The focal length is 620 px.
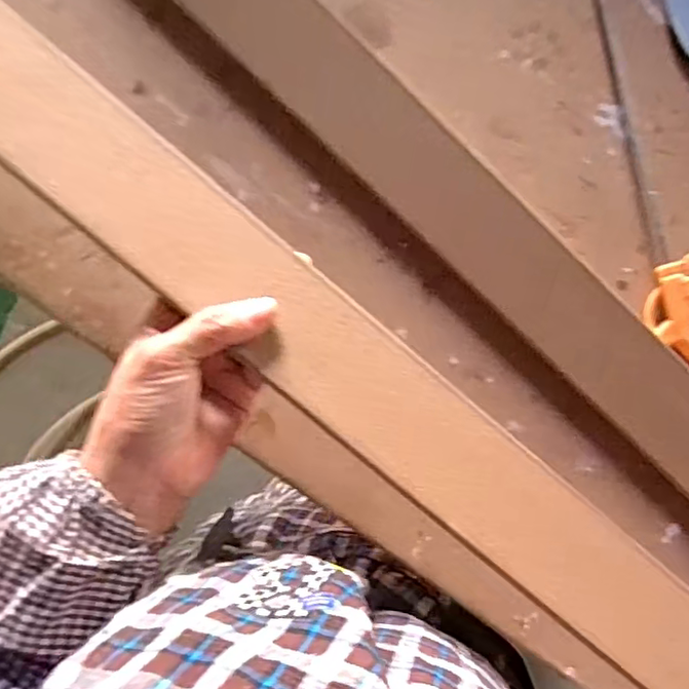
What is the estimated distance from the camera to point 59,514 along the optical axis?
292 mm

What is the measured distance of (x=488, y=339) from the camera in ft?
1.327

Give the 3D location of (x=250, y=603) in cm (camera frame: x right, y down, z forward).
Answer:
(-4.0, 11.1, 26.2)

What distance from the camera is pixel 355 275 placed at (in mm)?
403

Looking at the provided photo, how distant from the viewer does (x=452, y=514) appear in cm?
30.8

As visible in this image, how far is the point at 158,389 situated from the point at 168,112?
196 mm

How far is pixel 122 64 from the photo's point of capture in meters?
0.428

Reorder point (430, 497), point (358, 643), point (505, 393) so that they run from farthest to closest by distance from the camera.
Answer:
point (505, 393)
point (430, 497)
point (358, 643)

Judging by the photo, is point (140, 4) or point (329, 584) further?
point (140, 4)

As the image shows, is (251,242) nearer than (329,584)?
No

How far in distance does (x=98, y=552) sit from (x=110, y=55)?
0.954 ft

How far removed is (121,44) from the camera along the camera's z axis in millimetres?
428

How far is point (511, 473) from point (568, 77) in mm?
274

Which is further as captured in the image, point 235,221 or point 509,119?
point 509,119

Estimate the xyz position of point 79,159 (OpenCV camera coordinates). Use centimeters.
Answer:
(-12.0, -8.2, 33.8)

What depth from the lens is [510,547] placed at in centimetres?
30.3

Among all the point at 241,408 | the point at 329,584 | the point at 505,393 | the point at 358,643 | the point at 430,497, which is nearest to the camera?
the point at 358,643

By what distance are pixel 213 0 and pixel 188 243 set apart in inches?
6.86

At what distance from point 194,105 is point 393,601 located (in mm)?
340

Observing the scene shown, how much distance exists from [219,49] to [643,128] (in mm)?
272

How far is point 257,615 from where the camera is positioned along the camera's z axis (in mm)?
253

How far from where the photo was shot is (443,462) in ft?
1.030

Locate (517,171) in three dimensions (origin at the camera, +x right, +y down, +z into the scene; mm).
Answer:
(115, -110, 418)
